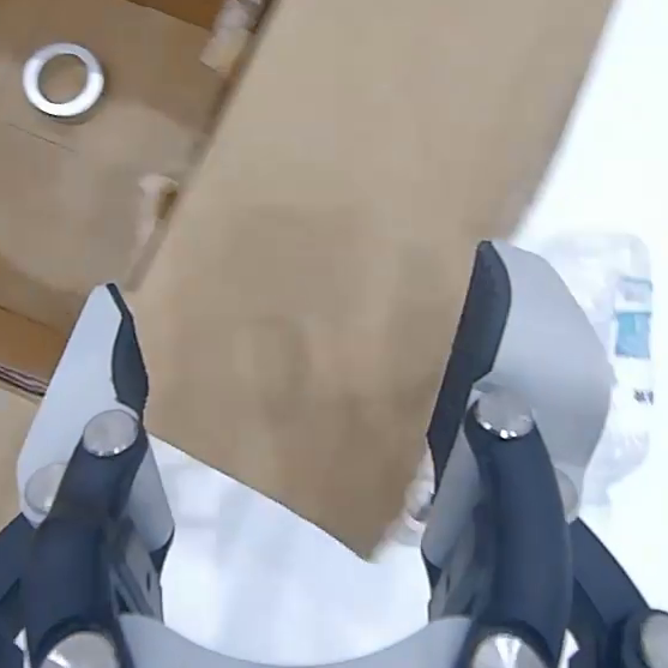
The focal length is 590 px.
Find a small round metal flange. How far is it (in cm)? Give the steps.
Position in the image: (43, 56)
Opposite edges: (22, 80), (104, 80)
Apparent span = 104 - 22 = 82 px
Physical span ≈ 5.4 cm
Depth = focal length × physical span / apparent span = 590 × 5.4 / 82 = 38.9 cm
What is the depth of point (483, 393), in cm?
8.8
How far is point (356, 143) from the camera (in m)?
0.21
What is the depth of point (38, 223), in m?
0.37
